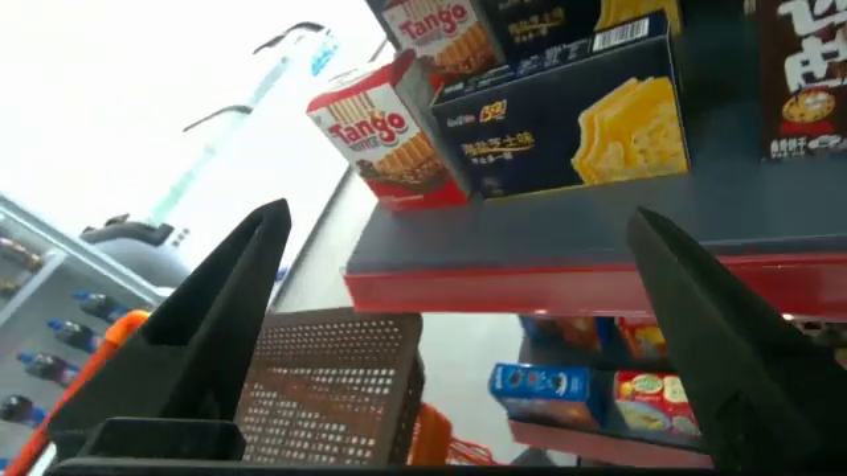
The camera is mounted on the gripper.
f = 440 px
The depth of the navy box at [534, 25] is 44.7 cm.
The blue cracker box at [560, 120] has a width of 10.6 cm.
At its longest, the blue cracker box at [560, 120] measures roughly 16.2 cm.
